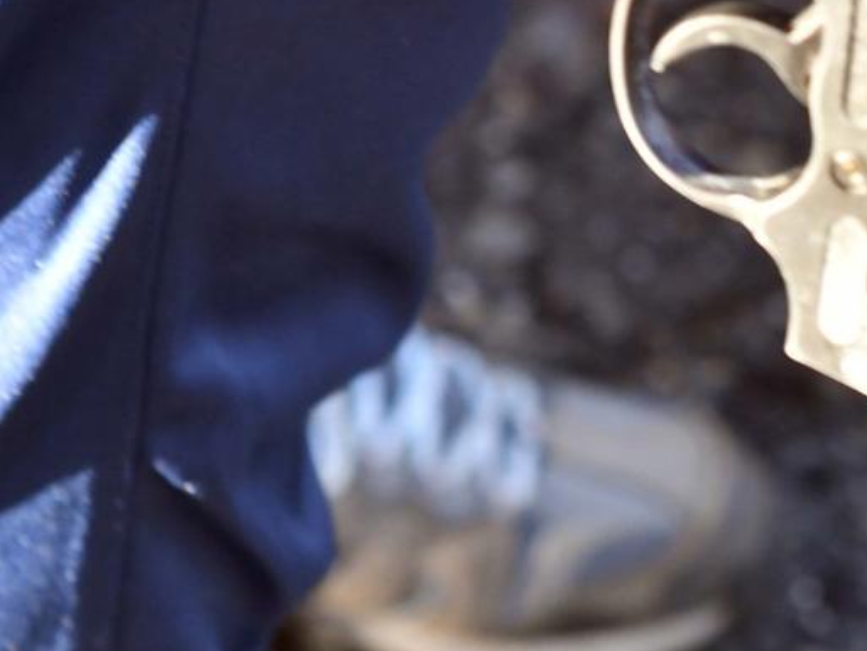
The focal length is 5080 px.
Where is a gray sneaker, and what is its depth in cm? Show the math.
Position in the image: (529, 523)
Endpoints: (330, 496), (766, 550)
Size in pixels = sqrt((766 - 330)**2 + (550 - 496)**2) = 439 px
Actual size ~ 9.2 cm
Distance from the camera = focal length * actual size / size in pixels = 5080 * 9.2 / 439 = 106.5 cm
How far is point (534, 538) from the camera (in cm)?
105.2
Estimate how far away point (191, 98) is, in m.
0.736
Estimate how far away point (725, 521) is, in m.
1.073
